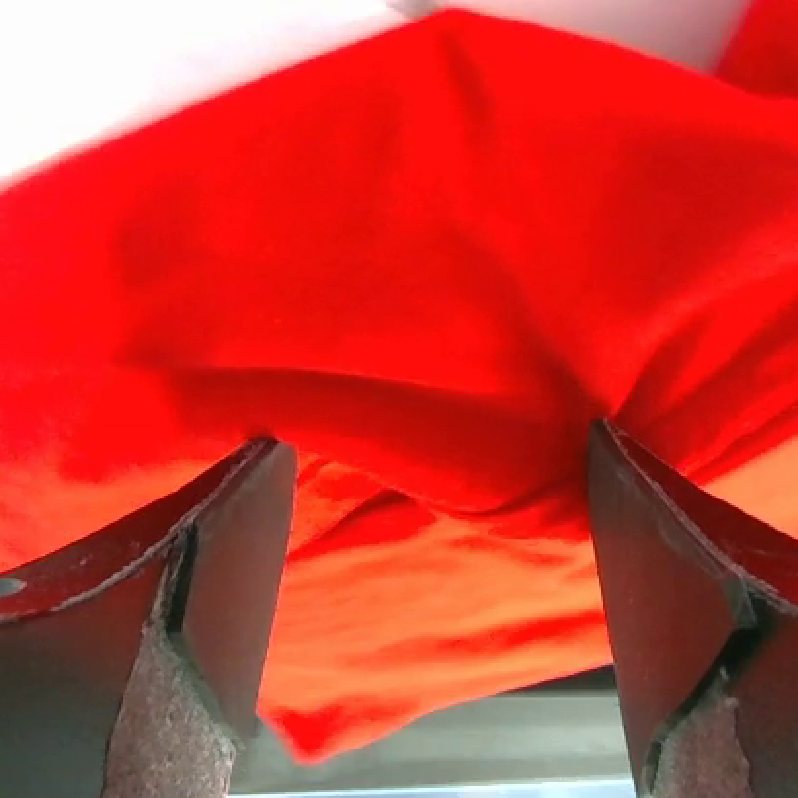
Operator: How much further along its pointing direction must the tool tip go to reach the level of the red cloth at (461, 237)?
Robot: 8 millimetres
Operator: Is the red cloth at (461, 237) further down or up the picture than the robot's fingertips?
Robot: up
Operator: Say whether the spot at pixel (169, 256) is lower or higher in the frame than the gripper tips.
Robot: higher
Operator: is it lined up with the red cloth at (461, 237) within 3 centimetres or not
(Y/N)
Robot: N
